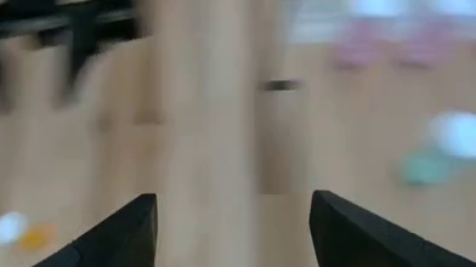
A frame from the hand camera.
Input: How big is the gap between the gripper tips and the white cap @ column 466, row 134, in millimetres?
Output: 163 mm
